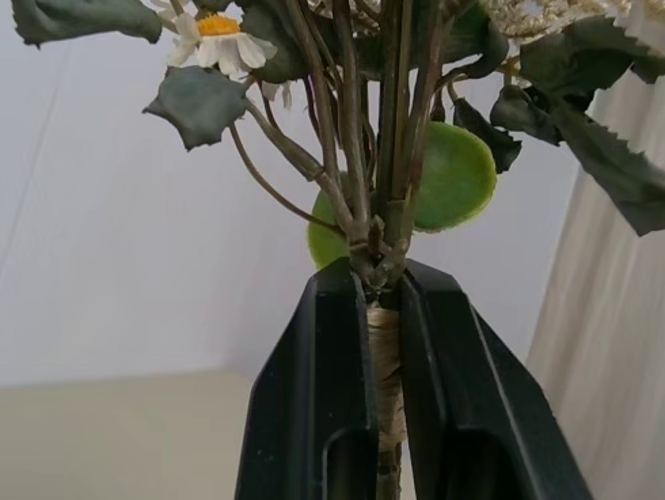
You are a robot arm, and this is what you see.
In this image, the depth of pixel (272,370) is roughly 7.3 cm.
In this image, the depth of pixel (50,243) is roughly 59.2 cm.
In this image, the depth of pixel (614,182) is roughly 10.4 cm.
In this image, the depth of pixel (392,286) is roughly 9.5 cm.
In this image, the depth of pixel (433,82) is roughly 10.3 cm.
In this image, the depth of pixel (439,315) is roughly 8.1 cm.
